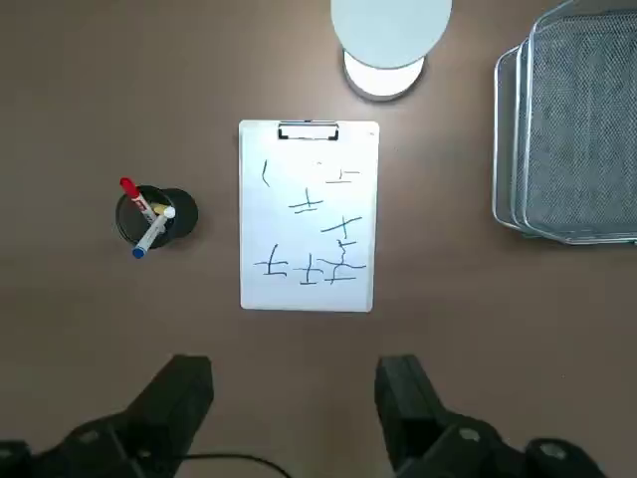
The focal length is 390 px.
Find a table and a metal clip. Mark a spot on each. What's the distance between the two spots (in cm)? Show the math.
Table: at (288, 344), depth ≈ 65.8 cm
Metal clip: at (308, 131), depth ≈ 60.4 cm
Offset across the image ≈ 34.9 cm
Depth offset = 65.8 - 60.4 = 5.4 cm
Total distance = √(offset across the image² + depth offset²) = √(34.9² + 5.4²) = 35.3 cm
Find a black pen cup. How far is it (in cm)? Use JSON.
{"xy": [181, 213], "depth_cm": 56.9}
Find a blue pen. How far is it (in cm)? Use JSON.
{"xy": [151, 233], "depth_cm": 52.2}
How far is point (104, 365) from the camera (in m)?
0.676
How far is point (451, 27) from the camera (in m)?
0.578
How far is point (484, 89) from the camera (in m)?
0.589
